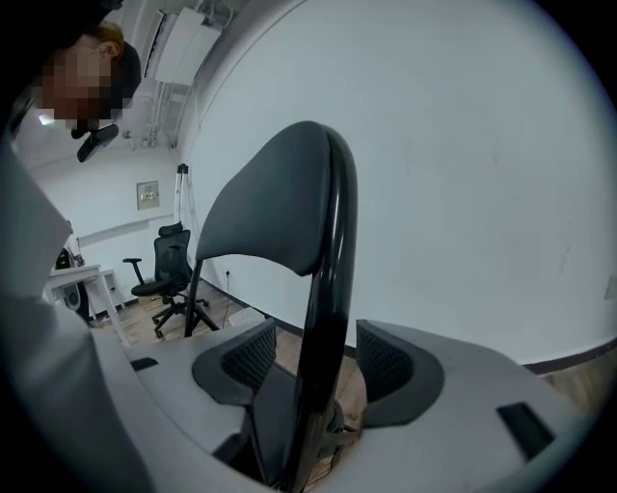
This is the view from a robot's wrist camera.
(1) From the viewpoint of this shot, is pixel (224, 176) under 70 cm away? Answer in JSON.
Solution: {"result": false}
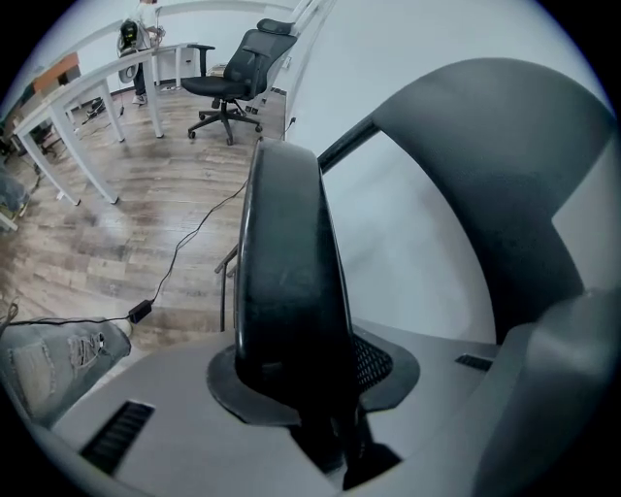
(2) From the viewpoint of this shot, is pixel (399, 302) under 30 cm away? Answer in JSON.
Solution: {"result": true}
